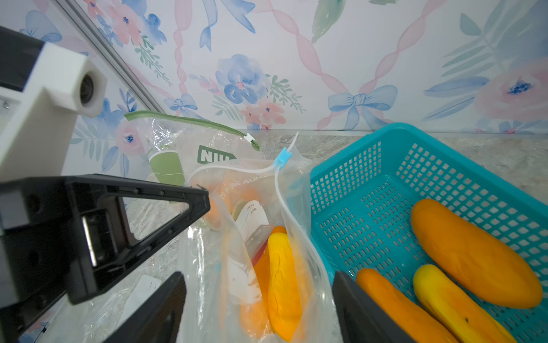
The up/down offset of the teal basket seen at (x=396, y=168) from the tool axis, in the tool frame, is 0.086 meters down.
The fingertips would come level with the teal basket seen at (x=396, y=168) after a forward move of 0.302 meters.
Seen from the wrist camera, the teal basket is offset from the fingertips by 0.280 meters to the right.
